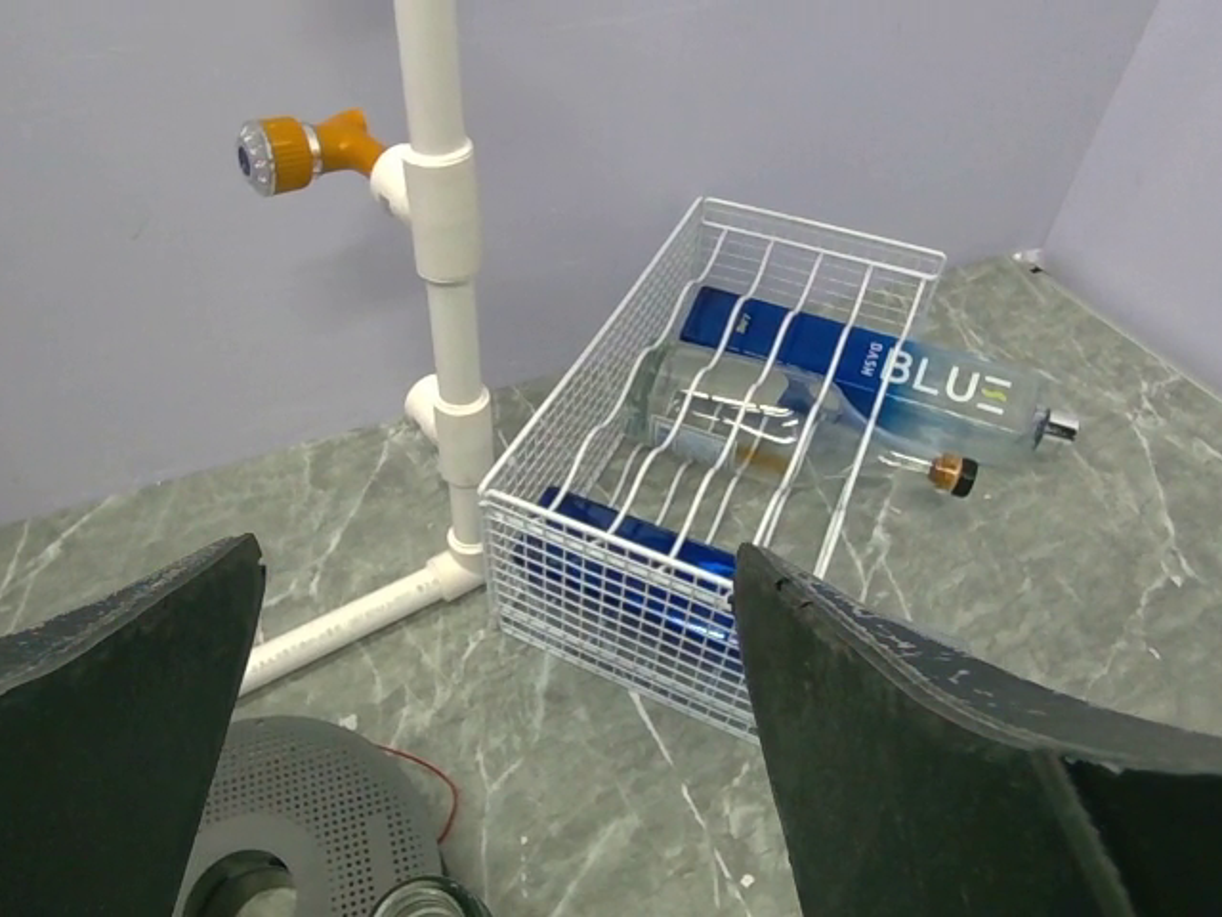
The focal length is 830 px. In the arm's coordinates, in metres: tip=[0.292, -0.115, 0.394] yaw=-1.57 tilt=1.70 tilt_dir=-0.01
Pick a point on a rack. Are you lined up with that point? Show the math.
Rack: at (606, 600)
Spot straight below the gripper: below the image
Gap right in the image ≈ 0.044 m
Gap up in the image ≈ 0.204 m
Image right, in the arm's axes = (cos(yaw), sin(yaw)) = (cos(-1.57), sin(-1.57)) = (0.001, -1.000)
Image up, in the arm's axes = (-sin(yaw), cos(yaw)) = (1.000, 0.001)
Move = gap right × image right + gap up × image up = 0.044 × (0.001, -1.000) + 0.204 × (1.000, 0.001) = (0.204, -0.044) m
New position = tip + move = (0.292, -0.115) + (0.204, -0.044) = (0.496, -0.159) m
Length of the move = √(0.204² + (-0.044)²) = 0.209 m
Lined up (within 0.02 m)? 0.209 ≥ 0.02, so no
